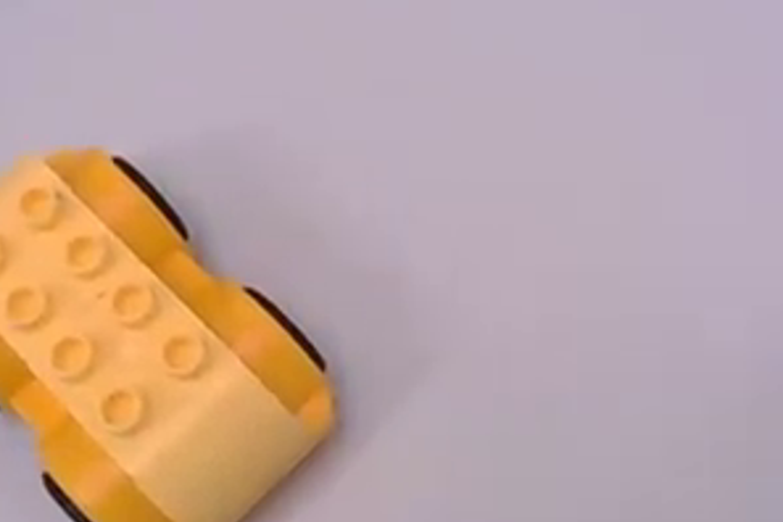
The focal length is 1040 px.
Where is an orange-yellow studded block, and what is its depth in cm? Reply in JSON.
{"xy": [170, 394], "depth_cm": 20.3}
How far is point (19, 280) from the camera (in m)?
0.215
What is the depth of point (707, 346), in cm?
23.8
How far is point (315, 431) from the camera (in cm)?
21.9
